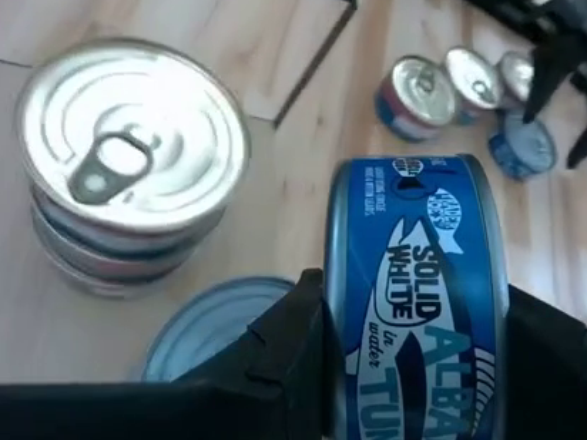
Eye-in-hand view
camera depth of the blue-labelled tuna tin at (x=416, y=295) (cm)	8
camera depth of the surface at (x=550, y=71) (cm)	40
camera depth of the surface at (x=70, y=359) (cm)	26
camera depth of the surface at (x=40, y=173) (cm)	17
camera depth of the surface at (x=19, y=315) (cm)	26
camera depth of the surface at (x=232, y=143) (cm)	20
